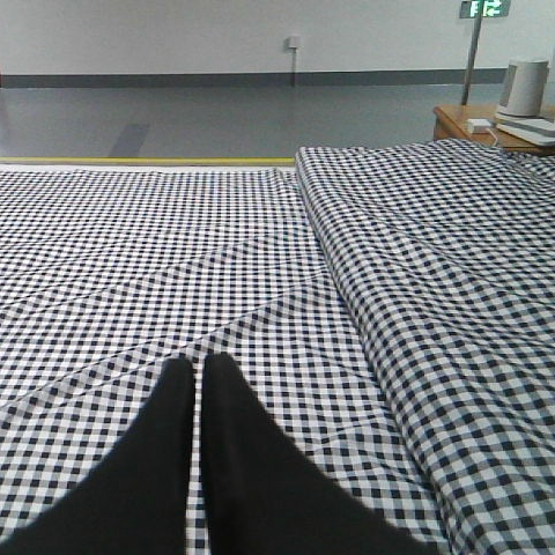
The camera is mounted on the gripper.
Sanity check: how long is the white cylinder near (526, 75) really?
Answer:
It comes to about 0.18 meters.
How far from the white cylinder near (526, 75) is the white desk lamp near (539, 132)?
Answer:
They're about 0.22 meters apart.
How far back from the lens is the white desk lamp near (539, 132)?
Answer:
Its depth is about 1.70 meters.
